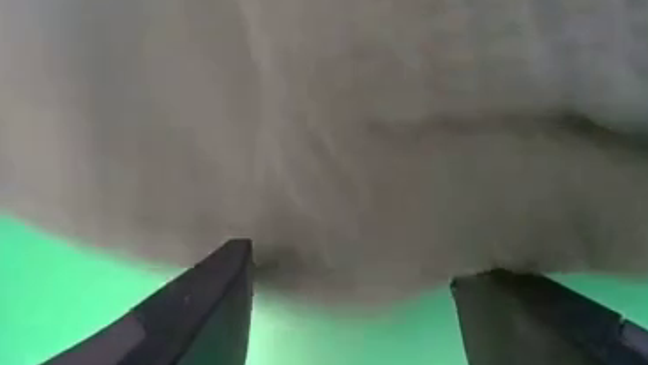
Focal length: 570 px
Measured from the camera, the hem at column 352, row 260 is 10.5 centimeters away.
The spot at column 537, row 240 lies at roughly 9.6 centimeters from the camera.
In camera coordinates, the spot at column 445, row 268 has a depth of 10.2 centimeters.
